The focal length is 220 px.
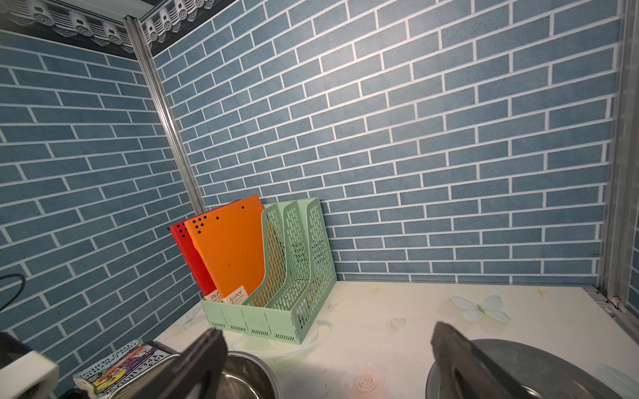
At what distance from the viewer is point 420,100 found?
53.0cm

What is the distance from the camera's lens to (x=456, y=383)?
79mm

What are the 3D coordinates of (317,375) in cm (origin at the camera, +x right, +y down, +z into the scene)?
(-1.0, 32.3, 45.9)

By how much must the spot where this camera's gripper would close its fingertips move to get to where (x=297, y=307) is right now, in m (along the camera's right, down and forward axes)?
(-0.062, 0.183, 0.460)

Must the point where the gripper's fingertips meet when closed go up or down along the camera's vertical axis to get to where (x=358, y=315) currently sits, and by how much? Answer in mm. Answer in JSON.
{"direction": "down", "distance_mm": 218}

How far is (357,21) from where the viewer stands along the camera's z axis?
52.9 centimetres

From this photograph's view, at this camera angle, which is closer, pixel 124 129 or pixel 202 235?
pixel 202 235

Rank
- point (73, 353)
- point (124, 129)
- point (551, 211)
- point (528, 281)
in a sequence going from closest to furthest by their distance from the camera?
1. point (551, 211)
2. point (528, 281)
3. point (73, 353)
4. point (124, 129)

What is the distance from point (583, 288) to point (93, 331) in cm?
124.5

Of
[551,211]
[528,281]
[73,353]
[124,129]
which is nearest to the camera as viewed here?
[551,211]

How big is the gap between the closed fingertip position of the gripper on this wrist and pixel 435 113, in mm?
566

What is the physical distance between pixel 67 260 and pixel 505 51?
1140 mm

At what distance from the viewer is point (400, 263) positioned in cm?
67.8

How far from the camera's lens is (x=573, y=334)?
0.425 m

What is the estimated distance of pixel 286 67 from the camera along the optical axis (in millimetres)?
628

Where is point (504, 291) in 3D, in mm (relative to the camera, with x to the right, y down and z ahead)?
(453, 197, 560)

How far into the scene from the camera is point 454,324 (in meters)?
0.505

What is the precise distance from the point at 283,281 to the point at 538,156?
0.721 metres

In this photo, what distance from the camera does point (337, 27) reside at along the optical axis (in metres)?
0.550

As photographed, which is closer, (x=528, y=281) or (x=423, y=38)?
(x=423, y=38)

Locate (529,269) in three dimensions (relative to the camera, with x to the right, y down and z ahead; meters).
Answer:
(0.496, 0.141, 0.537)

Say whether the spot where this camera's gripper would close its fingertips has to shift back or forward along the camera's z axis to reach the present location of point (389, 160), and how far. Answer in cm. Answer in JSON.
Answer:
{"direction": "forward", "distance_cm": 50.7}

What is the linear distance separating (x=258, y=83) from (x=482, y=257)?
772 mm

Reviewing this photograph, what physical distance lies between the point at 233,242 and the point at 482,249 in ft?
2.241

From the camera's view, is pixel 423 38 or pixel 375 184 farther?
pixel 375 184

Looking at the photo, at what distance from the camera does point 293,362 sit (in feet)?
1.642

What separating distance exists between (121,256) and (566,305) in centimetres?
118.0
